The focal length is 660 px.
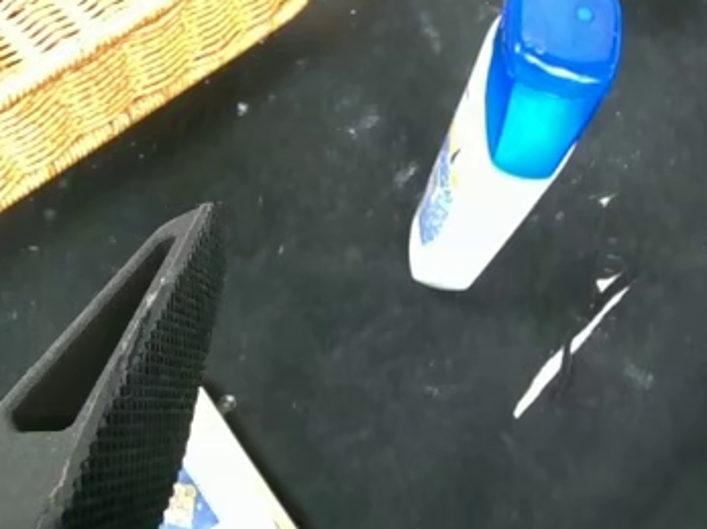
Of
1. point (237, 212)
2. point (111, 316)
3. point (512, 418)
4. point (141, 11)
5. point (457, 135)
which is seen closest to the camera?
point (111, 316)

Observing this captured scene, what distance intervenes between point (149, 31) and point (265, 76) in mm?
71

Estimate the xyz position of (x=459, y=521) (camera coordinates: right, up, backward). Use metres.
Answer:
(0.046, -0.109, -0.280)

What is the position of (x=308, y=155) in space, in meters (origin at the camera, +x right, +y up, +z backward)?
(-0.021, 0.055, -0.331)

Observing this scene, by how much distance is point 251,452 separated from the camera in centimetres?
28.4

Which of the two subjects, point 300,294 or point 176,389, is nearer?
point 176,389

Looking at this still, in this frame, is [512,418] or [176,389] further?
[512,418]

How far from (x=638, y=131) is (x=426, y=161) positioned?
124mm

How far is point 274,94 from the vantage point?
1.116ft

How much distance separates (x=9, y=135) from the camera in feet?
0.91

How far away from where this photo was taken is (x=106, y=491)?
8.0cm

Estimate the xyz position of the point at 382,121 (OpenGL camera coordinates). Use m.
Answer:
(0.016, 0.075, -0.340)

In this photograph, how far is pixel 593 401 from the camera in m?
0.30

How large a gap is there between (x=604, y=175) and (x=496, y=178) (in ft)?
0.56

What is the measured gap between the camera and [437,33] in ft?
1.19

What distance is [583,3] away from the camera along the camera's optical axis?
0.17 m

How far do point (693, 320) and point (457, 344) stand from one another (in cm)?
12.4

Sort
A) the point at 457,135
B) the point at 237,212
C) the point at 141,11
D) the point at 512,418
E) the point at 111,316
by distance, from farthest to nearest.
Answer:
the point at 237,212 > the point at 512,418 > the point at 141,11 > the point at 457,135 > the point at 111,316

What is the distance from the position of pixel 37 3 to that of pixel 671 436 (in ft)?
1.23

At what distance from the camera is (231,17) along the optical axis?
1.049 feet

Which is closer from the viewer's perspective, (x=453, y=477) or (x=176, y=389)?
(x=176, y=389)

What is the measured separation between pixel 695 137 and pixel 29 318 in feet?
1.15

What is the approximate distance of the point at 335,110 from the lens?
0.34 metres
